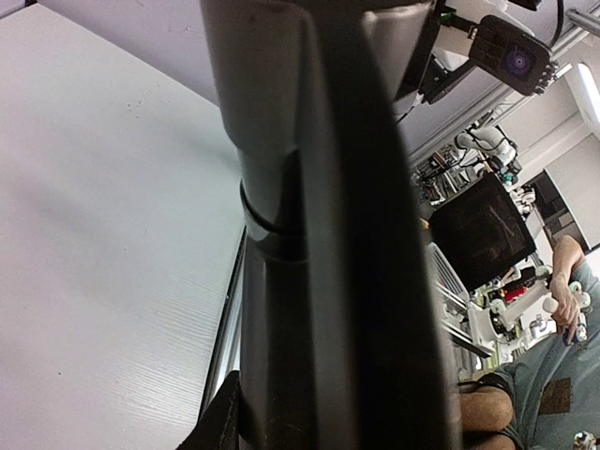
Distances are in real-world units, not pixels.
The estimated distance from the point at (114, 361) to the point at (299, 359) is 0.349 m.
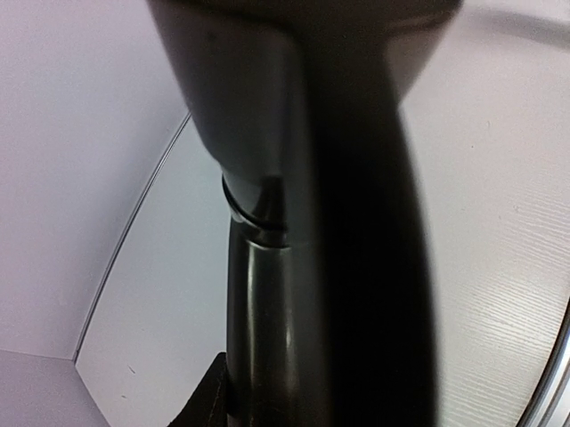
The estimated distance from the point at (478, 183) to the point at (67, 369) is 0.860 m.
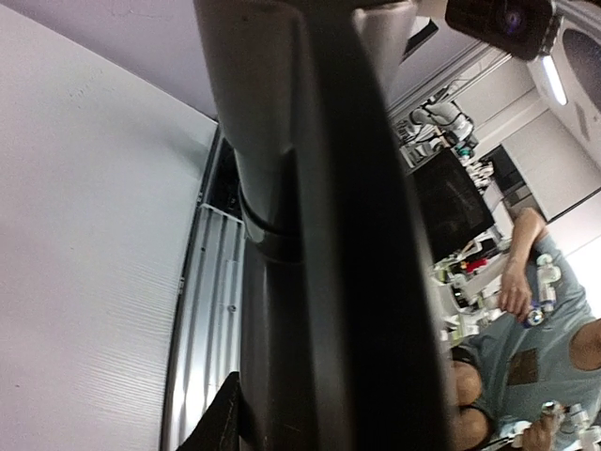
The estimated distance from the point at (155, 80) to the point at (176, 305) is 0.499 m.
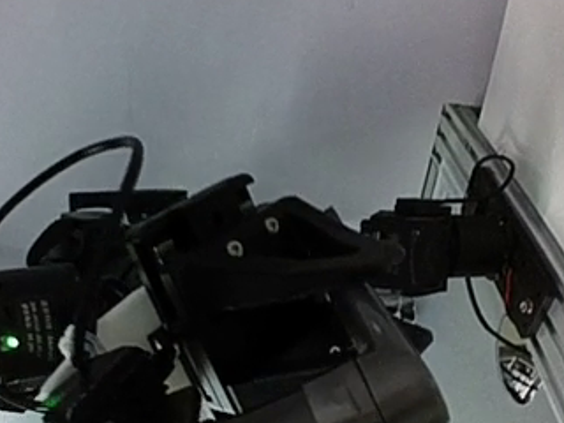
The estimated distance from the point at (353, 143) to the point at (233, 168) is 0.146 m.
